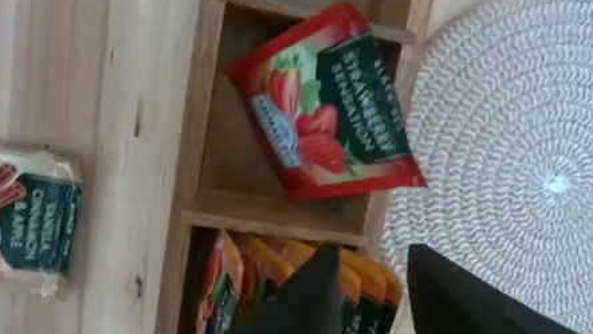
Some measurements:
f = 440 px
> Please report the distance between the lens and the point at x=79, y=270.
A. 12 cm
B. 36 cm
C. 21 cm
C.
> farther from camera: the red strawberry sachet near x=332, y=99 than the point at x=98, y=69?
A. No
B. Yes
A.
> Hey, which is nearer the camera, the point at x=216, y=333 or the point at x=38, y=179?
A. the point at x=38, y=179
B. the point at x=216, y=333
B.
> Tell me how far into the scene the point at x=330, y=226 sits, measured from the camera.
A. 10 cm
B. 17 cm
C. 5 cm
B.
> How far away does the point at x=301, y=209 sit from the point where this was shot?
A. 19 cm
B. 9 cm
C. 39 cm
D. 4 cm
A.
> How far into the scene is the point at x=498, y=164, counting from the camera?
A. 102 cm
B. 21 cm
C. 47 cm
D. 223 cm
B.
